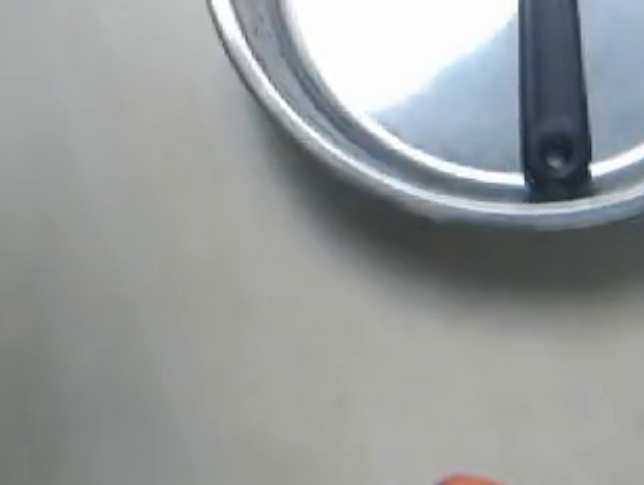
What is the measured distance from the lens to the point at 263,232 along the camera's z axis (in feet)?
1.285

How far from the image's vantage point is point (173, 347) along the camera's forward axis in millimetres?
389

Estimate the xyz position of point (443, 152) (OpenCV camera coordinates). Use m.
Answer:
(0.045, -0.034, 0.383)

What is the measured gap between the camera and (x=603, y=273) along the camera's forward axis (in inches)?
14.42

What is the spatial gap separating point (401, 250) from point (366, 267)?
0.57 inches

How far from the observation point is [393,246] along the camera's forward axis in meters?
0.382

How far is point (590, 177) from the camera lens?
0.361 m

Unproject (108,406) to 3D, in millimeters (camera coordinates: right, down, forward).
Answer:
(-78, 60, 389)

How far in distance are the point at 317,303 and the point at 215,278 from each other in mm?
40

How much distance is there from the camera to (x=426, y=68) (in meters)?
0.390

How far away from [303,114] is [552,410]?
0.137 meters

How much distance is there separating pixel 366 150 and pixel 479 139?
4.2 centimetres

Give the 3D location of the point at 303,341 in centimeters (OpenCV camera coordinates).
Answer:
(-0.7, 3.6, 38.1)

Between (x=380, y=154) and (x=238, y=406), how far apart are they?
10.6cm

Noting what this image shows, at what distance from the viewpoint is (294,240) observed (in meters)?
0.389

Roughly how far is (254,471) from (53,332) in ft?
0.303

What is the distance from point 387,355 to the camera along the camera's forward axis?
375mm

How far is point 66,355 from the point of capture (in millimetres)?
396
